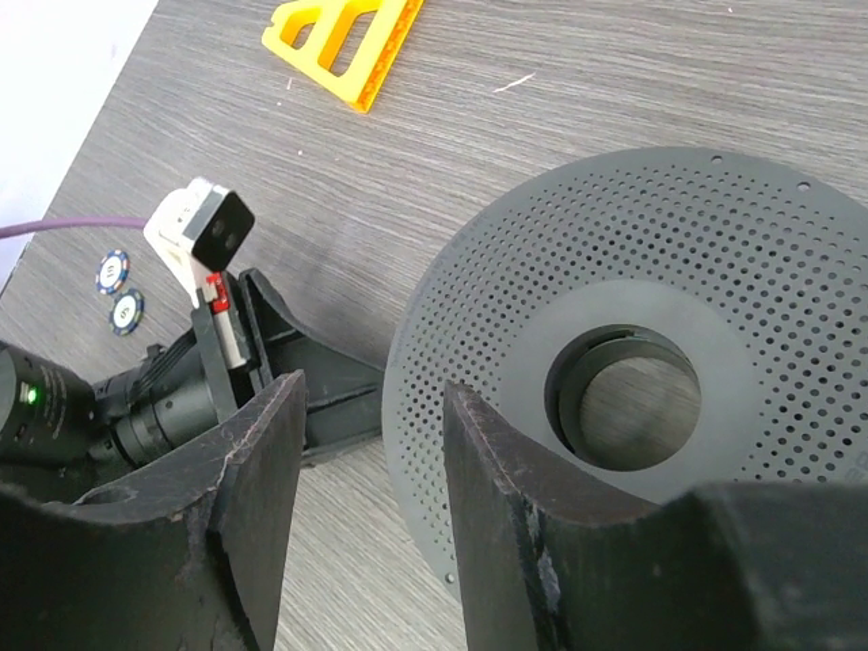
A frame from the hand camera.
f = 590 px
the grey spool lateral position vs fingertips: Right by 4.5 inches
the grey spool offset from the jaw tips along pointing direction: 3.0 inches
